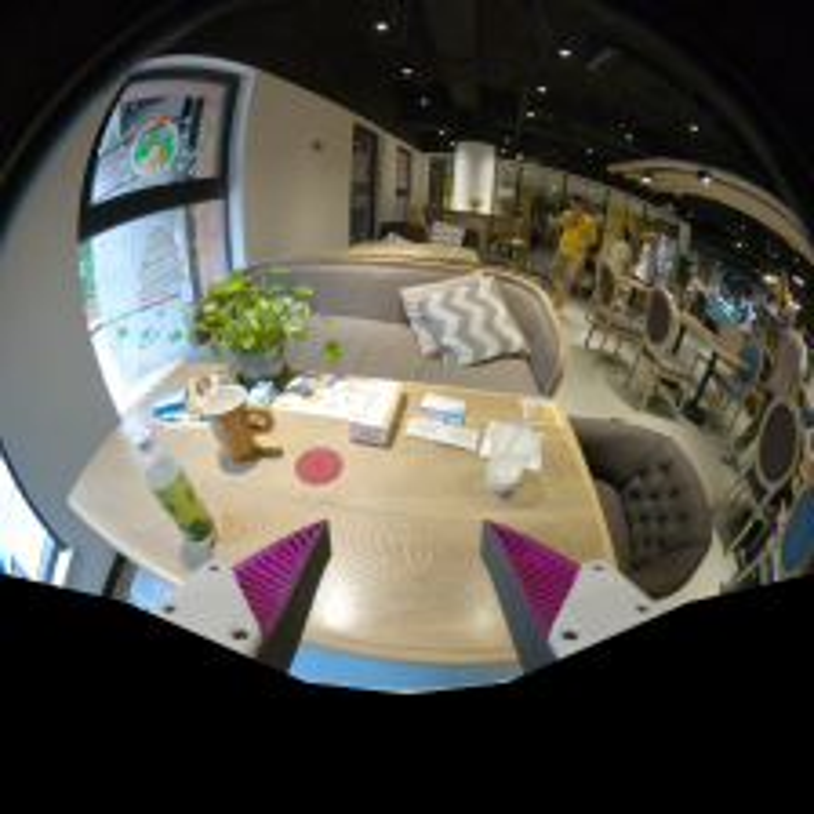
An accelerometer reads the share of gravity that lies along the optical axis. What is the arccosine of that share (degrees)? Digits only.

52

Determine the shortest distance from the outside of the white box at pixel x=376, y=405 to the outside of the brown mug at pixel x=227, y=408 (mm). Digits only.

138

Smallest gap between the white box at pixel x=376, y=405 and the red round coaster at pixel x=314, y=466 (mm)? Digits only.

45

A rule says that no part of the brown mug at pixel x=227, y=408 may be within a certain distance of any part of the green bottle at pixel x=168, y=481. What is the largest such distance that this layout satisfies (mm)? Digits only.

147

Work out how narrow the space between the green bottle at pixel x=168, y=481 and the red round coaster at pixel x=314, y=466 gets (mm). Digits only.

183

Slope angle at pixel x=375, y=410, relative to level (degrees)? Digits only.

1

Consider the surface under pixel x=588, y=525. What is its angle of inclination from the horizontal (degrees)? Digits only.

0

